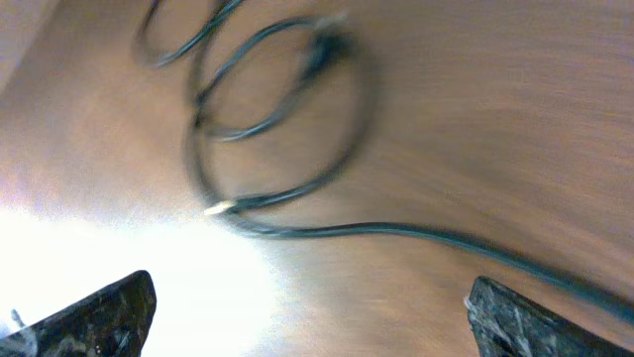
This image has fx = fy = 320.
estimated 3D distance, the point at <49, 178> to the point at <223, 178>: 30.6 cm
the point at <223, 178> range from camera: 24.1 cm
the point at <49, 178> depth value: 39.8 cm
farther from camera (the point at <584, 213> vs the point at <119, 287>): the point at <584, 213>
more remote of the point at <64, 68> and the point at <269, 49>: the point at <64, 68>
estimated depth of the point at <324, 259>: 18.1 cm
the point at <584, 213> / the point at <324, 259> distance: 12.1 cm
